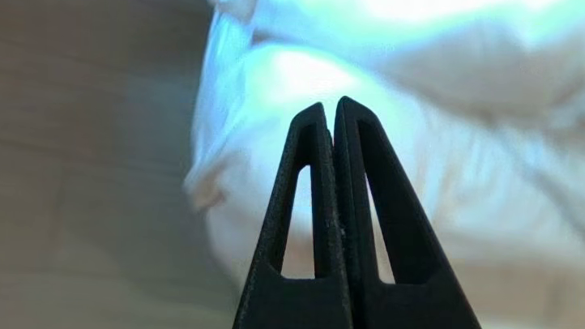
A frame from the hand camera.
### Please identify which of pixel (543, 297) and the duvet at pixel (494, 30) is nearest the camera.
The duvet at pixel (494, 30), I think.

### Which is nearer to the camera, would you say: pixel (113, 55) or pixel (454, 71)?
Pretty sure it's pixel (454, 71).

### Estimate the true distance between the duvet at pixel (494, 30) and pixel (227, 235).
They're about 12.2 inches apart.

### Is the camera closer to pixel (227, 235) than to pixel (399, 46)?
nope

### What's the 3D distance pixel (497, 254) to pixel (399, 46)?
Roughly 9.0 inches.

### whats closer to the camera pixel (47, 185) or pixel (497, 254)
The nearer one is pixel (497, 254).

